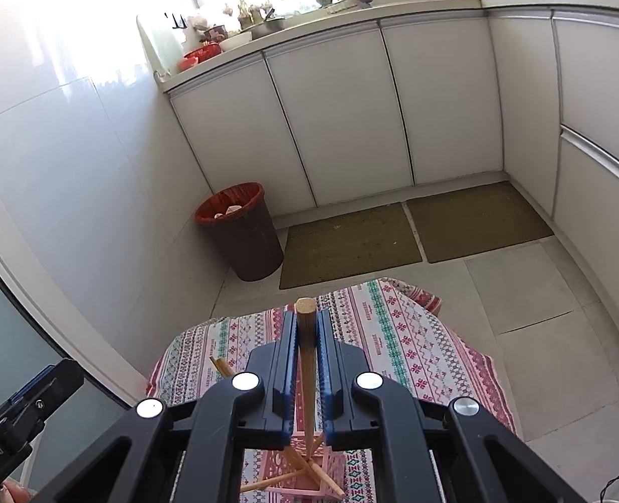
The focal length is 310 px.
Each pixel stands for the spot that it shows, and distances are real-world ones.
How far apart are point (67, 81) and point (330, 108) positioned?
84.1 cm

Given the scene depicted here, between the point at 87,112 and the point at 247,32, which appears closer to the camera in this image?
the point at 87,112

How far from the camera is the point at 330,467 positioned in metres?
0.29

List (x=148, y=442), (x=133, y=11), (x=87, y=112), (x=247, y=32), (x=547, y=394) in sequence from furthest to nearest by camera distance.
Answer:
(x=247, y=32), (x=133, y=11), (x=87, y=112), (x=547, y=394), (x=148, y=442)

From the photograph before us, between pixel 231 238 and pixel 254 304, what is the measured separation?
0.783 feet

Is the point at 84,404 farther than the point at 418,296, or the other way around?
the point at 418,296

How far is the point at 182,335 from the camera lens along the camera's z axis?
634 millimetres

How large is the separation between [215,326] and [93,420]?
33.0 cm

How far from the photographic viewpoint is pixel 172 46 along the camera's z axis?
982mm

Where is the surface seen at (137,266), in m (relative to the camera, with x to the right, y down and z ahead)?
(-0.467, 0.041, 0.749)

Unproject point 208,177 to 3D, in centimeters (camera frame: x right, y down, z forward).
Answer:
(-41.2, -30.1, 118.8)

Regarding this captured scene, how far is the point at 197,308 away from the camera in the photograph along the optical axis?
987 millimetres

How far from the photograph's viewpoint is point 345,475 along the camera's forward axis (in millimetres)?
329

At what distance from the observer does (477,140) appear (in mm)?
1006

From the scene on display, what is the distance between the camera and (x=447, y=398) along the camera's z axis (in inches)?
14.52

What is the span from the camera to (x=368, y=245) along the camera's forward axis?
1107 mm

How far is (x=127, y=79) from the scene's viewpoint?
2.473ft

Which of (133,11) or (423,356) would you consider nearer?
(423,356)

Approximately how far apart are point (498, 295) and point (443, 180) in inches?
22.13

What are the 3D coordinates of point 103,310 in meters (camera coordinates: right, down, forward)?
(-0.482, 0.140, 0.601)

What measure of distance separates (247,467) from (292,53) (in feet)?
3.59

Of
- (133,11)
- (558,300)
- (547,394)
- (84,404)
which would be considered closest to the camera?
(84,404)

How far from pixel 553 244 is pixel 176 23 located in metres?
1.76
